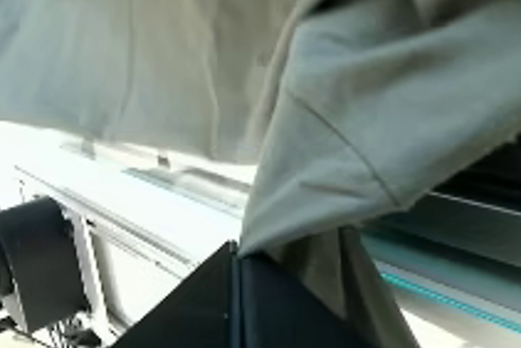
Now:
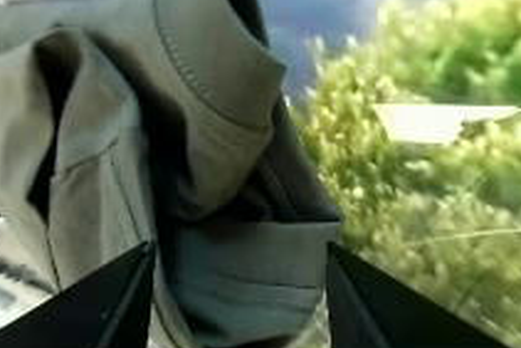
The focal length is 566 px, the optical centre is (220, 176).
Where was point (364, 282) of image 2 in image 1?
on the gripper
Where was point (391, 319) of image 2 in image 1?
on the gripper
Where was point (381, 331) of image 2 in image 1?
on the gripper
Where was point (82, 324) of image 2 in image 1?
on the gripper
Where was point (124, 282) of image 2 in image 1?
on the gripper
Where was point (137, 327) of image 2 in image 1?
on the gripper
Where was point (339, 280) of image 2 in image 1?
on the gripper
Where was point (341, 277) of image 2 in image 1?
on the gripper
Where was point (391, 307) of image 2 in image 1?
on the gripper
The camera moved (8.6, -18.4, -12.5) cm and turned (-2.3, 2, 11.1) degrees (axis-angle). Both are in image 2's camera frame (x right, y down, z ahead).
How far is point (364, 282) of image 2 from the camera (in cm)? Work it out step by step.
In image 1: it moves with the camera, so can't triangulate
Estimated depth ≈ 16.2 cm
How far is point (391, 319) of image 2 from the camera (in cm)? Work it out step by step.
In image 1: it moves with the camera, so can't triangulate
Estimated depth ≈ 14.0 cm
